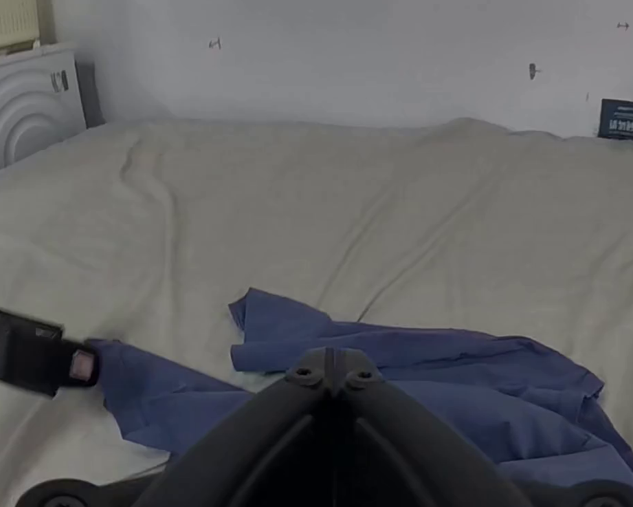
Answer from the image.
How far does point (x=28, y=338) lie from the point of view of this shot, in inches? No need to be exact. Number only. 9
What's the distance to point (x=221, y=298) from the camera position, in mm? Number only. 438
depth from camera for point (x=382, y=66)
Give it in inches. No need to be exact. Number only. 40
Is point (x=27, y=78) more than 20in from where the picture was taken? Yes
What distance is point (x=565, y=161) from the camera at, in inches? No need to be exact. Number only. 28
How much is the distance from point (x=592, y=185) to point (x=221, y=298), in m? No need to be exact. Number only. 0.66
